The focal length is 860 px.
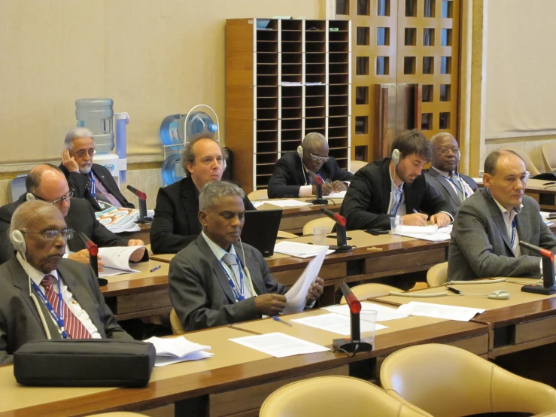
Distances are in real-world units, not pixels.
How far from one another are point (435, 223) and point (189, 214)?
5.56ft

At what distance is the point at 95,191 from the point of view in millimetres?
6711

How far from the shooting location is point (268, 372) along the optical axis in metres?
2.65

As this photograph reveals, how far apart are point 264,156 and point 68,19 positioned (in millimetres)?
2430

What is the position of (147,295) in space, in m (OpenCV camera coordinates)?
(-0.59, 0.39, 3.91)

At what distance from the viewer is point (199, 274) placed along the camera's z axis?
345 cm

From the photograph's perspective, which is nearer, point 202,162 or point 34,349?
point 34,349

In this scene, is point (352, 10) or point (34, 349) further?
point (352, 10)

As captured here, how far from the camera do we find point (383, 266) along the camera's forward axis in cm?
480

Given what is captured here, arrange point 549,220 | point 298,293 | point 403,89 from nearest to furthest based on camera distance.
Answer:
point 298,293, point 549,220, point 403,89

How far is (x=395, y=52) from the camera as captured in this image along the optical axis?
33.6ft

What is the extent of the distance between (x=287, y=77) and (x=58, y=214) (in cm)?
611

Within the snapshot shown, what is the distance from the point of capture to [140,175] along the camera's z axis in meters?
8.32

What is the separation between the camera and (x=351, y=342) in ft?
9.41

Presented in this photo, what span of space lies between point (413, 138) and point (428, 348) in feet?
9.35

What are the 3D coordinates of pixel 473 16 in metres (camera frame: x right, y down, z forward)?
(2.49, -2.45, 10.96)

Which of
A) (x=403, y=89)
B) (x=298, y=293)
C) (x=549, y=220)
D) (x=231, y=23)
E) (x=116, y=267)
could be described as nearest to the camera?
(x=298, y=293)

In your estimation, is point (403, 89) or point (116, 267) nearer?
point (116, 267)

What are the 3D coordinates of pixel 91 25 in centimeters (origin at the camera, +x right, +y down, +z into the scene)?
(-169, -166, 779)

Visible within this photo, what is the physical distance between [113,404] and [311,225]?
3.36m

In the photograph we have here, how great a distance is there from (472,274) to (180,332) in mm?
1603

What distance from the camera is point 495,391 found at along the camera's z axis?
9.29ft

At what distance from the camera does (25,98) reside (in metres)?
7.44
